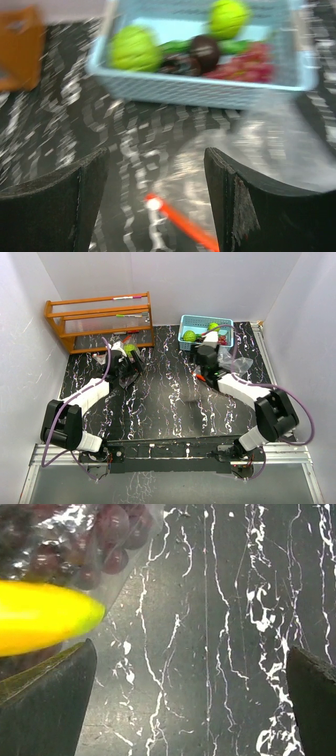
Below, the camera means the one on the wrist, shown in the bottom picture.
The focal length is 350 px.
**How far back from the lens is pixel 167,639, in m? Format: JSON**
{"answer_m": 0.271}

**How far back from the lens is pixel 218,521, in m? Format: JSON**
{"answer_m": 0.288}

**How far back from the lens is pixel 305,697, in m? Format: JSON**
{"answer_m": 0.120}

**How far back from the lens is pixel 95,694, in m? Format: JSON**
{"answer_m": 0.247}

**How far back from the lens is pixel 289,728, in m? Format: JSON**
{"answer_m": 0.338}

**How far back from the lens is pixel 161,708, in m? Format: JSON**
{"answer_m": 0.272}

